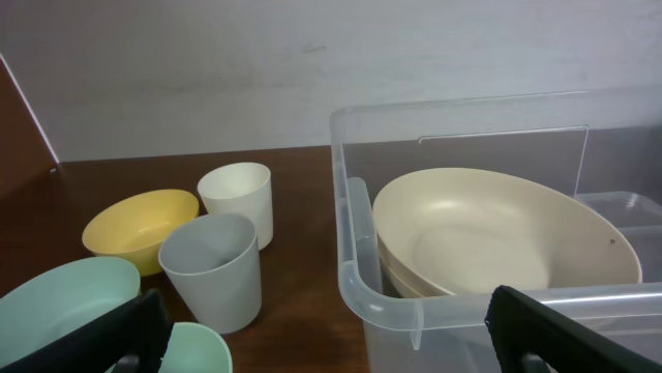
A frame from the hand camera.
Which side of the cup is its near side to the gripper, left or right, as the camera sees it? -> Right.
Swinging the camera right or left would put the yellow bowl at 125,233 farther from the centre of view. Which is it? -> Right.
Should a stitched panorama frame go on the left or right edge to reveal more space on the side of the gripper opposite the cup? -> Right.
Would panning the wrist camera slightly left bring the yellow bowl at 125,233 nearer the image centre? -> Yes.
